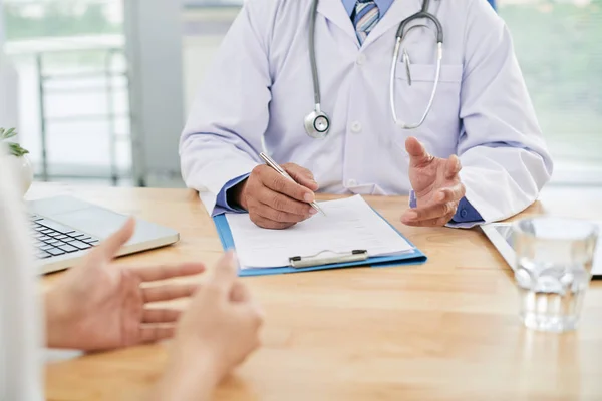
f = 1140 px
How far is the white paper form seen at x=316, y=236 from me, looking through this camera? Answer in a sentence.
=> The distance from the camera to the white paper form seen at x=316, y=236 is 1.37 metres.
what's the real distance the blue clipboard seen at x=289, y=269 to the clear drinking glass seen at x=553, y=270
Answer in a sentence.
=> From the blue clipboard seen at x=289, y=269 to the clear drinking glass seen at x=553, y=270 it is 0.30 metres.
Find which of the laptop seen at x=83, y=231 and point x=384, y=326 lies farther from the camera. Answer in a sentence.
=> Seen from the camera, of the laptop seen at x=83, y=231 and point x=384, y=326 the further one is the laptop seen at x=83, y=231.
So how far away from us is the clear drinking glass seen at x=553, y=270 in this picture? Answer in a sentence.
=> Seen from the camera, the clear drinking glass seen at x=553, y=270 lies at a depth of 1.14 metres.
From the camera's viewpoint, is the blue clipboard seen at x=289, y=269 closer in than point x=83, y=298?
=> No.
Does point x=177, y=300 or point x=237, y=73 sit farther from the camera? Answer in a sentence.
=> For point x=177, y=300 versus point x=237, y=73, the deeper object is point x=237, y=73.
